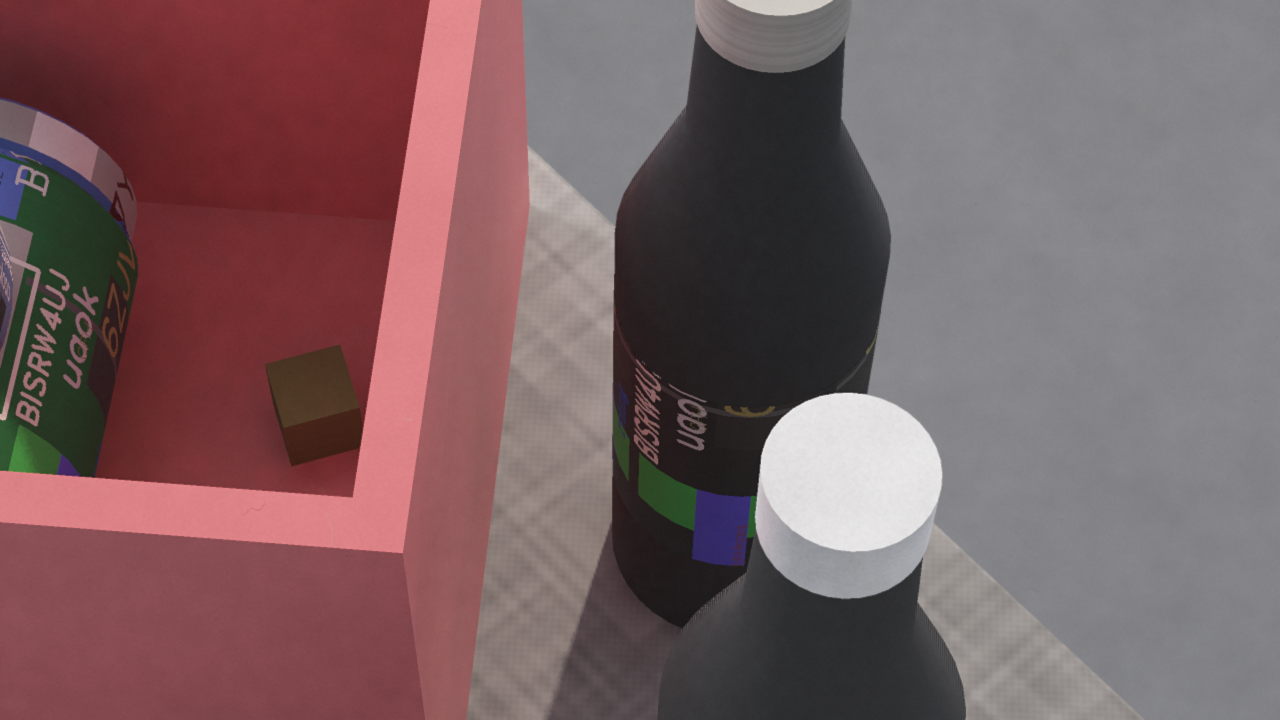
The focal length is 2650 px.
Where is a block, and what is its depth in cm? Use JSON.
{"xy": [315, 405], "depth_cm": 68.4}
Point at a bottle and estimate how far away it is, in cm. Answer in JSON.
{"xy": [736, 290], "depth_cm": 54.9}
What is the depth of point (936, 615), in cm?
68.0
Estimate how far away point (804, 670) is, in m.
0.469
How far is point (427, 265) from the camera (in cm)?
53.1
